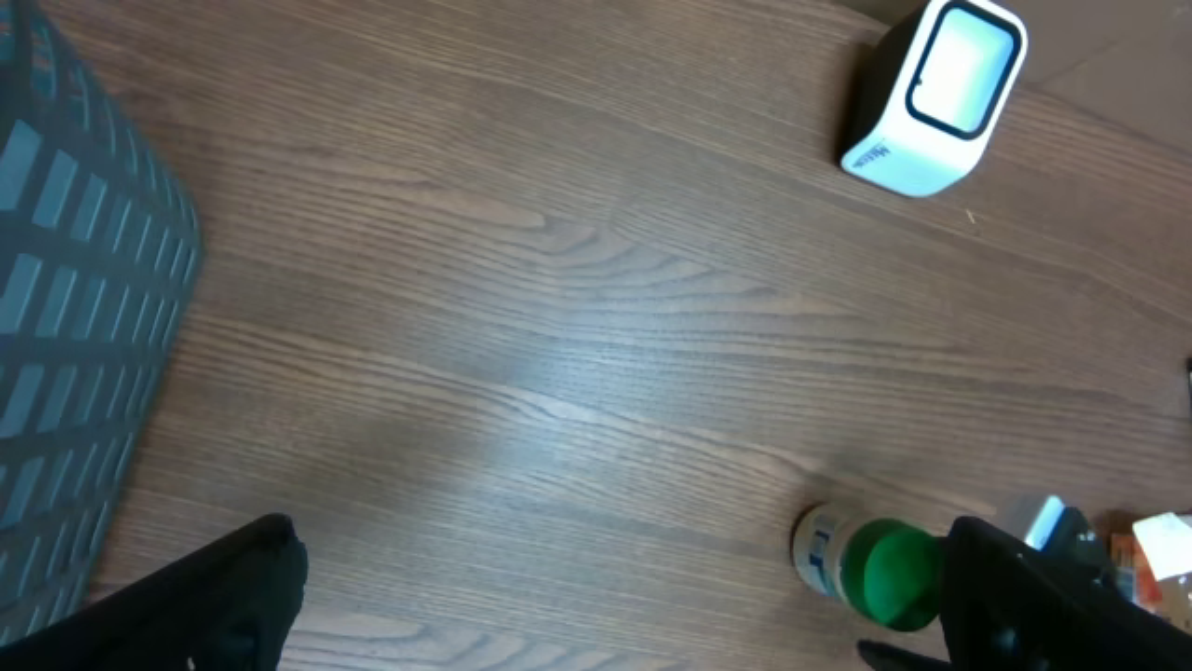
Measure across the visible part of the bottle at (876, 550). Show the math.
Physical span ≈ 6.0 cm
Opposite edges: (850, 604), (892, 519)
Span in the image = √((892 - 850)² + (604 - 519)²) = 95 px
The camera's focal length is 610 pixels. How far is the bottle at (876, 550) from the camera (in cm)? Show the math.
Depth = focal length × physical span / span in the image = 610 × 6.0 / 95 = 38.5 cm
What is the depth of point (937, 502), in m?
0.489
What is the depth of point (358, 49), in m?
0.408
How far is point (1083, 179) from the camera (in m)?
0.555
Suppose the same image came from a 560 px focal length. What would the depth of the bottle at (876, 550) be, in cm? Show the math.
Depth = focal length × physical span / span in the image = 560 × 6.0 / 95 = 35.4 cm
